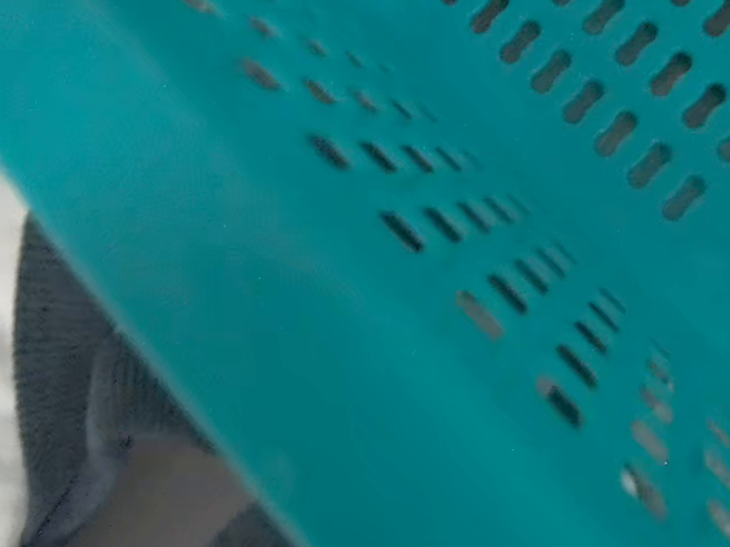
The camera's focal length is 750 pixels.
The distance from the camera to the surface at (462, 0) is 15.6 centimeters.
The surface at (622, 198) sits 14.6 centimeters from the camera.
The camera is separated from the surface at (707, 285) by 14.1 centimeters.
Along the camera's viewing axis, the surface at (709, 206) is 14.2 centimeters out.
